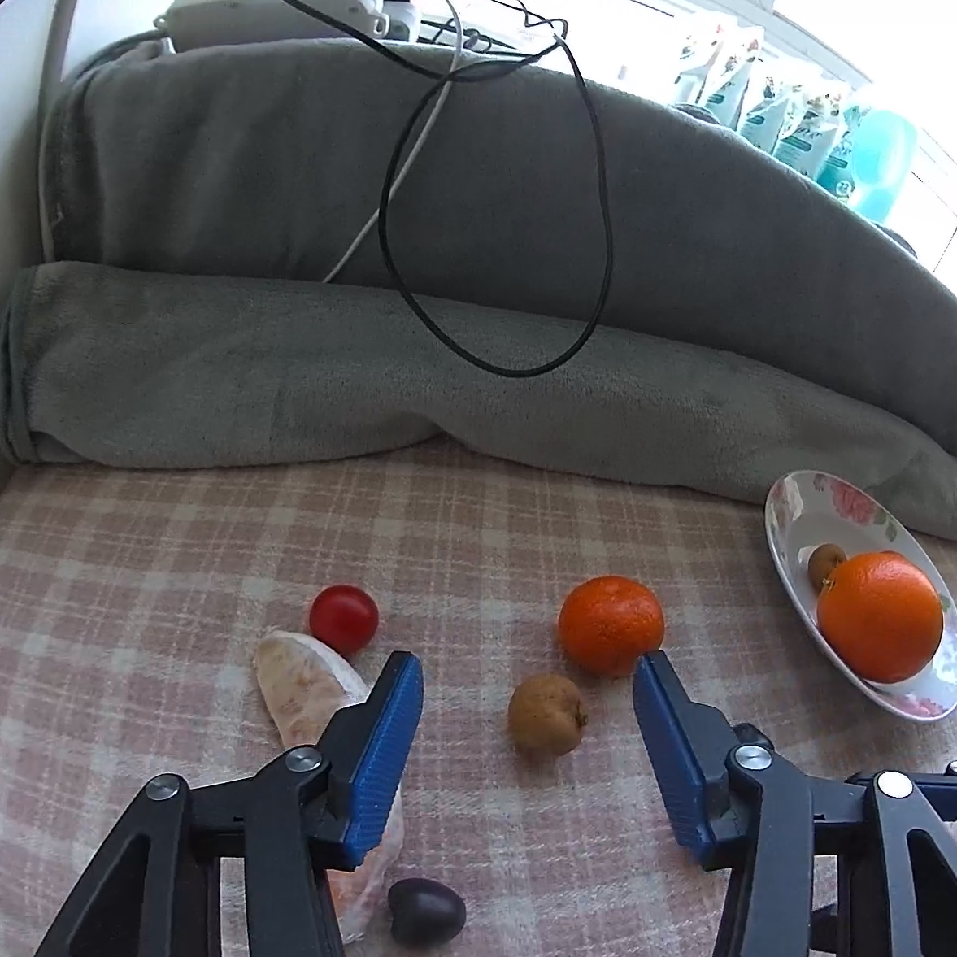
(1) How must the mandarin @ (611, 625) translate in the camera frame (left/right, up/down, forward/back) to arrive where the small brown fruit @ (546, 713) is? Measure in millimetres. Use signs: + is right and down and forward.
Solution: (-24, 25, -22)
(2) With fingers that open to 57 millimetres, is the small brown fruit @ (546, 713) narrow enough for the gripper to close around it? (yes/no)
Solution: Yes
